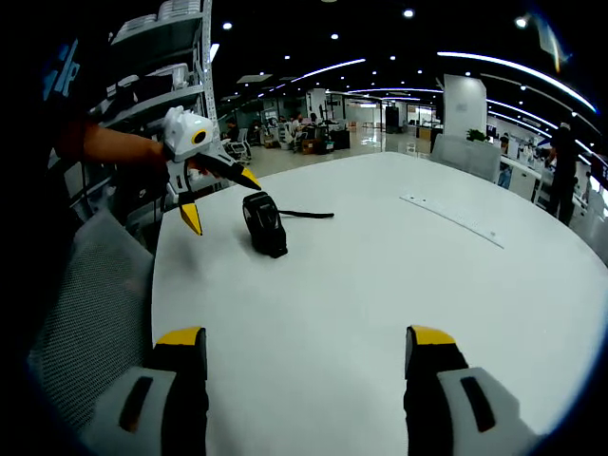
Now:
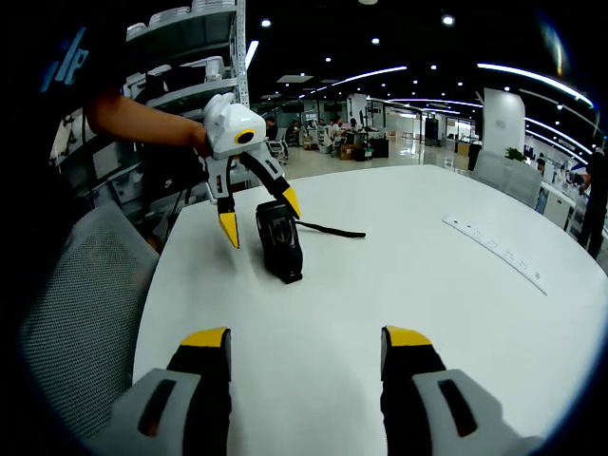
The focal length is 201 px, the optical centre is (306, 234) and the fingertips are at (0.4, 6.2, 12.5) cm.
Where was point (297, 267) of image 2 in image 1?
[283, 243]
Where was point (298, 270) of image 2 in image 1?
[284, 245]
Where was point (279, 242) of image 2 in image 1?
[267, 223]
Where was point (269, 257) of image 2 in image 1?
[257, 240]
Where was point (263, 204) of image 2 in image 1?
[248, 197]
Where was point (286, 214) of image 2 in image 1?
[269, 201]
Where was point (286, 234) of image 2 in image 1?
[271, 216]
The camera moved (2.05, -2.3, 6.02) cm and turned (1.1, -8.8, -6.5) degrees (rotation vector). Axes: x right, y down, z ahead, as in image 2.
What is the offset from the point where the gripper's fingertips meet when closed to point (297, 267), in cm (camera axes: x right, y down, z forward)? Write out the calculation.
Match in image 1: (283, 243)
Lens distortion: small
Corrected for the turn = (283, 243) rotated by (-1.1, 8.8, 6.5) degrees = (313, 246)
Disparity in y = 246 - 267 = -21 px
Pixels from centre = 246 - 234 = 12 px
Depth = (focal length × move down - pixels from centre × move ahead) / disparity = (201 × (-2.3) - 12 × 6.02) / (-21) = (-462.3 - 72.24) / (-21) = -534.54 / (-21) = 25.5 cm
Right of the camera = (x - centre x) × depth / focal length = (297 - 306) × 25.5 / 201 = -1.1 cm
Down from the camera = (y - centre y) × depth / focal length = (267 - 234) × 25.5 / 201 = 4.2 cm
Offset = (right, down, depth) - fingertips = (-1.1, 4.2, 25.5) - (0.4, 6.2, 12.5) = (-1.5, -2.0, 13.0) cm
Between the fingers? no
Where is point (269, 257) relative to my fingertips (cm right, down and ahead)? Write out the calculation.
Match in image 1: (257, 240)
Lens distortion: small
Corrected for the turn = (257, 240) rotated by (-1.1, 8.8, 6.5) degrees = (288, 240)
Disparity in x = 288 - 269 = 19 px
Pixels from centre = 288 - 306 = -18 px
Depth = (focal length × move right - pixels from centre × move ahead) / disparity = (201 × 2.05 - (-18) × 6.02) / 19 = (412.05 - (-108.36)) / 19 = 520.41 / 19 = 27.4 cm
Right of the camera ≈ -5.2 cm
Down from the camera ≈ 3.2 cm
Offset = (right, down, depth) - fingertips = (-5.2, 3.2, 27.4) - (0.4, 6.2, 12.5) = (-5.6, -3.0, 14.9) cm
Between the fingers? no
